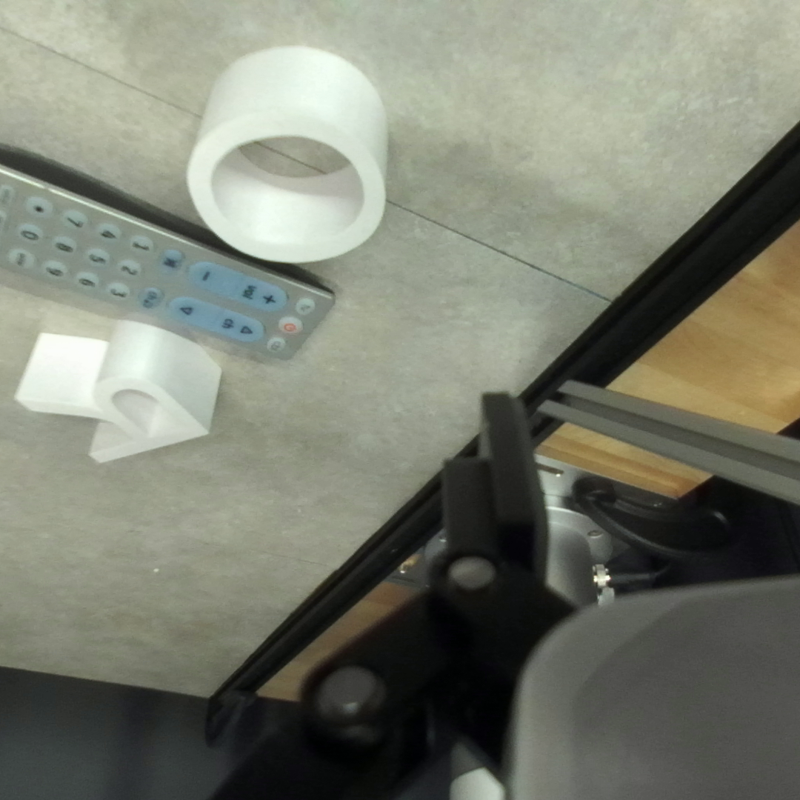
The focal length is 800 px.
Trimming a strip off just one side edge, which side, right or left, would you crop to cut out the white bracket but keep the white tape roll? Left.
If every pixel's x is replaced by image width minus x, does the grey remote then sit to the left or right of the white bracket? Right.
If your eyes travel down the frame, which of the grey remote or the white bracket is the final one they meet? The white bracket.
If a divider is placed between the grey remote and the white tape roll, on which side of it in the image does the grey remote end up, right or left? Left.
